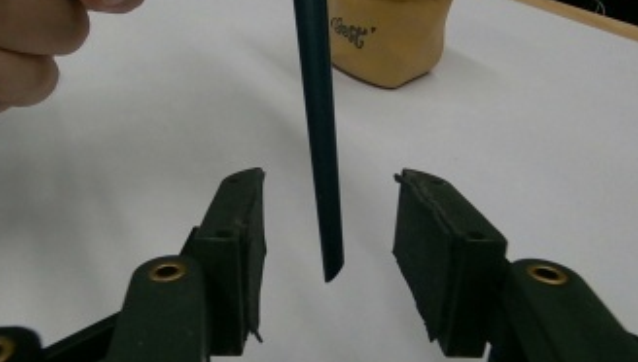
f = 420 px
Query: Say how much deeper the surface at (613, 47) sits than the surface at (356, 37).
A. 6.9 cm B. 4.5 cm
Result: A
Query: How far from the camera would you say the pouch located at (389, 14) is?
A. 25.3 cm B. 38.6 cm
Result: A
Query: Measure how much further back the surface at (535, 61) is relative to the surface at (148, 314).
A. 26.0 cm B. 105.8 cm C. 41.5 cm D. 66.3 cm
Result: A
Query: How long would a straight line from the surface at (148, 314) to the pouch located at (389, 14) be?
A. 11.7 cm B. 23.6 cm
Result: B
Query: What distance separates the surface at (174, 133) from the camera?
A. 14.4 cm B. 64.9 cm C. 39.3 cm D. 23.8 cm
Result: D
